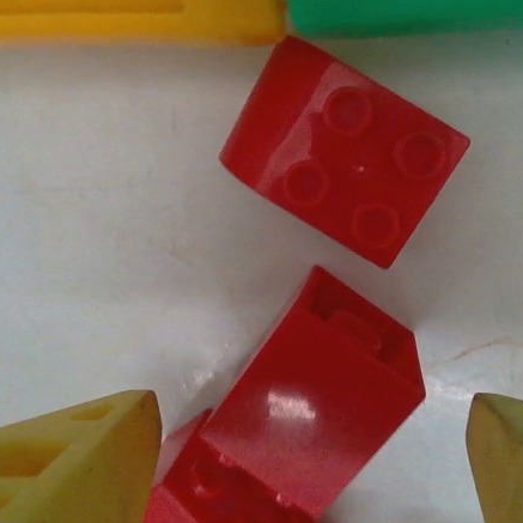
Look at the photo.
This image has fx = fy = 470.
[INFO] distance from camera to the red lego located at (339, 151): 3.7 inches
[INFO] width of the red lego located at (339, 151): 1.2 inches
